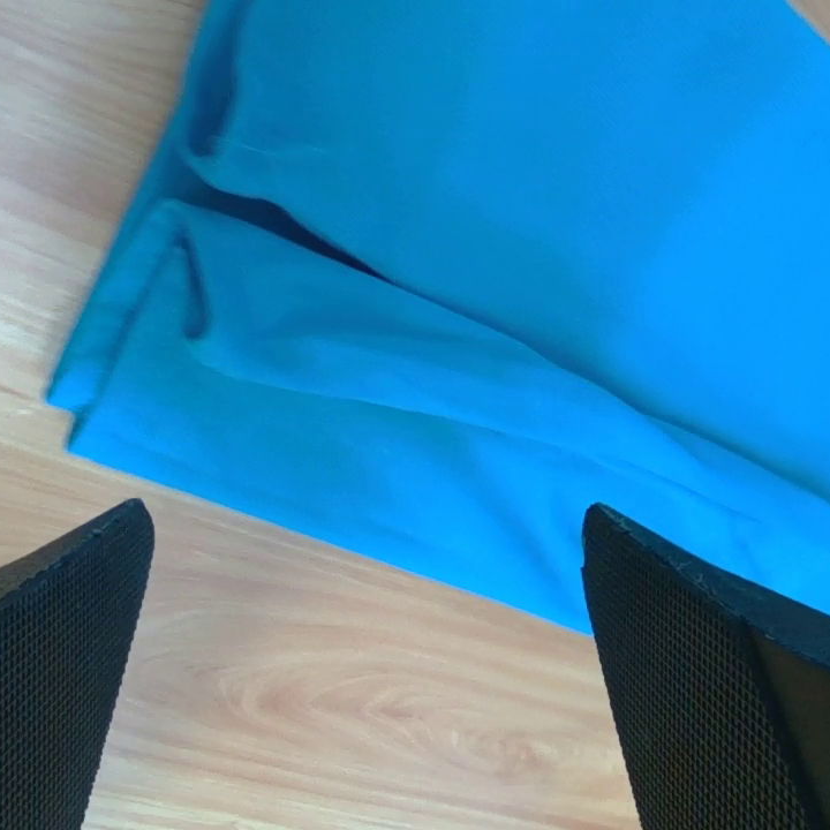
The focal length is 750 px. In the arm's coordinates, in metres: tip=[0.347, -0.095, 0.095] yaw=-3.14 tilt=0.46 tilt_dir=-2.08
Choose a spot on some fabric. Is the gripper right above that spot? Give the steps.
Fabric: at (556, 261)
Where the gripper would land: (306, 375)
Offset right in the picture ≈ 0.080 m
Offset up in the picture ≈ 0.025 m
Picture right, in the arm's axes = (cos(yaw), sin(yaw)) = (cos(-3.14), sin(-3.14)) = (-1.000, -0.002)
Picture up, in the arm's axes = (-sin(yaw), cos(yaw)) = (0.002, -1.000)
Move = offset right × picture right + offset up × picture up = 0.080 × (-1.000, -0.002) + 0.025 × (0.002, -1.000) = (-0.080, -0.025) m
New position = tip + move = (0.347, -0.095) + (-0.080, -0.025) = (0.267, -0.120) m
Length of the move = √((-0.080)² + (-0.025)²) = 0.084 m
Lined up (within 0.02 m)? 0.084 ≥ 0.02, so no
